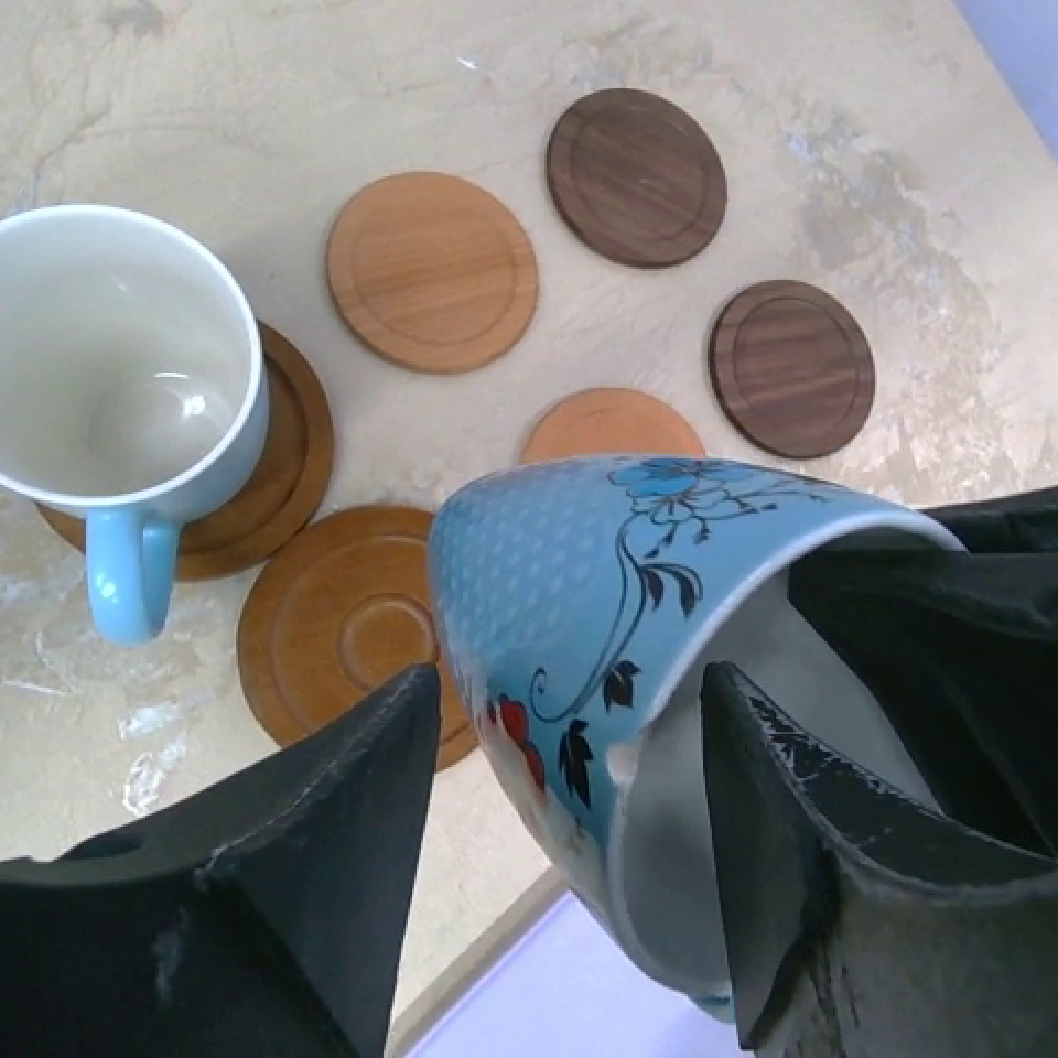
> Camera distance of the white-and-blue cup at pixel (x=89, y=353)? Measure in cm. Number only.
28.5
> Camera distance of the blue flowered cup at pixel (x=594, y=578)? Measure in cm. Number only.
12.9
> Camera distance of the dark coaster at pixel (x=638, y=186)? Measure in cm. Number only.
40.5
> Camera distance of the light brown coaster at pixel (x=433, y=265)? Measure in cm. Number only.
36.8
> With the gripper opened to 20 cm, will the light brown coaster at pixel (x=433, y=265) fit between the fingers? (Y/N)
Y
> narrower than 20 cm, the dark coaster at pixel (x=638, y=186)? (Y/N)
Y
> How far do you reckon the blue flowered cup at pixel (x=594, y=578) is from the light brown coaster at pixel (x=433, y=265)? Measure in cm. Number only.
27.9
